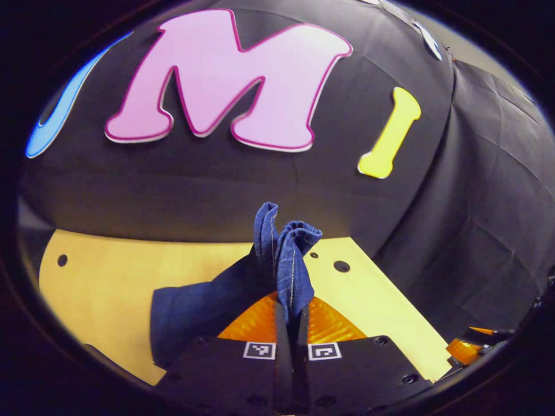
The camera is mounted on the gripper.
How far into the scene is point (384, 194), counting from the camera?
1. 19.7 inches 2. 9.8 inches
1
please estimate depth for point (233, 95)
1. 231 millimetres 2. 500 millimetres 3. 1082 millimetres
1
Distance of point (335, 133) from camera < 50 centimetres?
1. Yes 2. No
1
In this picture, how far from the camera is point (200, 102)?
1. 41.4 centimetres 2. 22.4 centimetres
2
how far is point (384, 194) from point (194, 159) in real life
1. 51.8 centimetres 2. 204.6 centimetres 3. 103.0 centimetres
1
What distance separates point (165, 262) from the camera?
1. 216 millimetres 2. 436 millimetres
2
